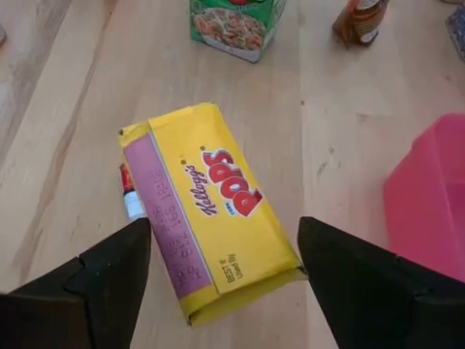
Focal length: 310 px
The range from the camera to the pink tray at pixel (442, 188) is sixteen centimetres.
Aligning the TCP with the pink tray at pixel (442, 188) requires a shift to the right.
